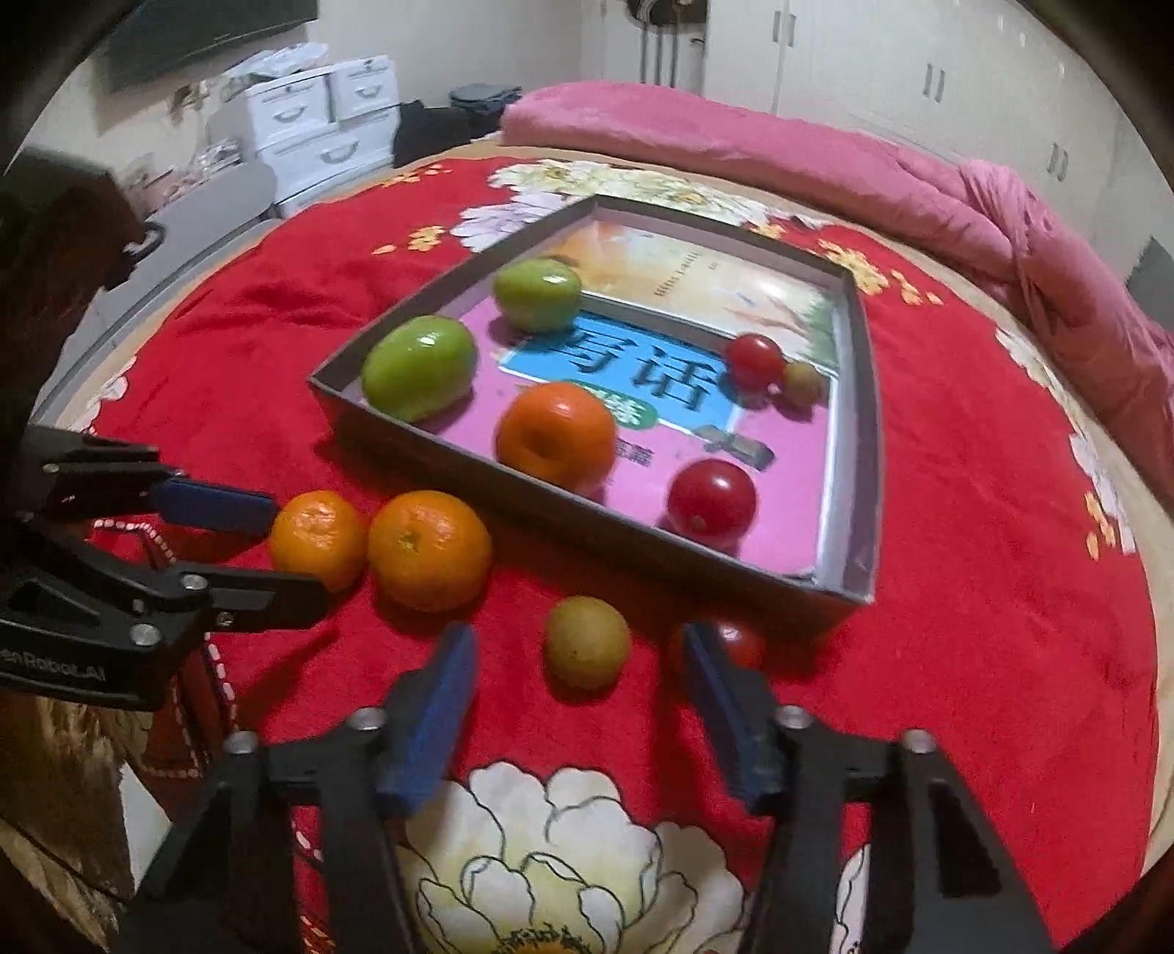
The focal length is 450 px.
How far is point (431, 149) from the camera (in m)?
1.143
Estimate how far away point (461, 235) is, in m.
0.302
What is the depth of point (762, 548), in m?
0.156
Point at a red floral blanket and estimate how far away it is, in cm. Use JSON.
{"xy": [585, 826], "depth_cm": 10.6}
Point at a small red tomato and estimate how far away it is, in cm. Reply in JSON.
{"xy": [756, 362], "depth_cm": 19.3}
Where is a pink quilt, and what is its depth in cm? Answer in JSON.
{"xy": [780, 153], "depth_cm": 46.6}
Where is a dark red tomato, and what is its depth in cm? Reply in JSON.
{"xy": [711, 494], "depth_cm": 13.8}
